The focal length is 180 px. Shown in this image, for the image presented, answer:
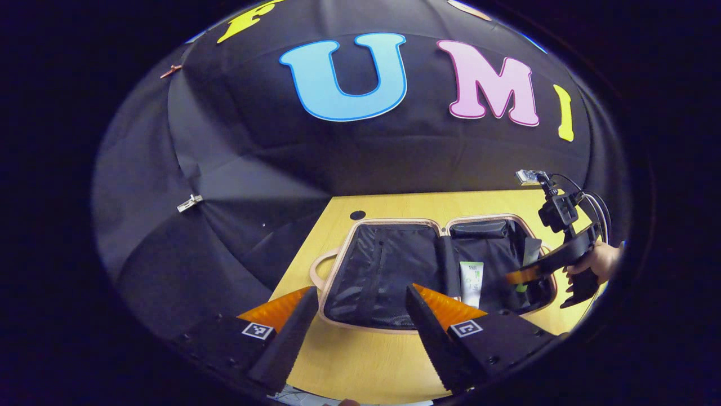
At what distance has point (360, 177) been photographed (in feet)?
2.019

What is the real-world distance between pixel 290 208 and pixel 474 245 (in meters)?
0.642

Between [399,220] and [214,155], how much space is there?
0.636 metres

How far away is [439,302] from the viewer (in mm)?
104

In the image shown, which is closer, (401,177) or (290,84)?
(290,84)

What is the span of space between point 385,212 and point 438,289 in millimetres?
372

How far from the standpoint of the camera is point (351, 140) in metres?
0.494

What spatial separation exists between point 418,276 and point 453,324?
265 mm

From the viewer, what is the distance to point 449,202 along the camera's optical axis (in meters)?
0.593

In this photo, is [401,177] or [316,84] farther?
[401,177]

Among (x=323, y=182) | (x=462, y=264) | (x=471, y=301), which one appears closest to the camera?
(x=471, y=301)

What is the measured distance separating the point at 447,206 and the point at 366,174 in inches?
12.21

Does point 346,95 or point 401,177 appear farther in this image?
point 401,177

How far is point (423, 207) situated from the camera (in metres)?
0.594

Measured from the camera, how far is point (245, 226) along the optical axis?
0.567 meters

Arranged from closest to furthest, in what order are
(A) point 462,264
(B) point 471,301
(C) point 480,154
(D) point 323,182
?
(B) point 471,301 < (A) point 462,264 < (C) point 480,154 < (D) point 323,182

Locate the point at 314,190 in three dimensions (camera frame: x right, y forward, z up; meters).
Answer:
(-0.176, 0.685, 0.071)

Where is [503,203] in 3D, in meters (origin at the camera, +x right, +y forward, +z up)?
(0.539, 0.517, 0.013)

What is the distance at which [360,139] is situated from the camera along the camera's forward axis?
1.604 feet

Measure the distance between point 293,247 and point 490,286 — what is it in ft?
2.171

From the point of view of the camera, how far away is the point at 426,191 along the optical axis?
632 millimetres

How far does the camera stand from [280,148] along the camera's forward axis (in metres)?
0.524

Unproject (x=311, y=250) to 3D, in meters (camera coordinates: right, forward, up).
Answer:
(-0.139, 0.496, -0.144)
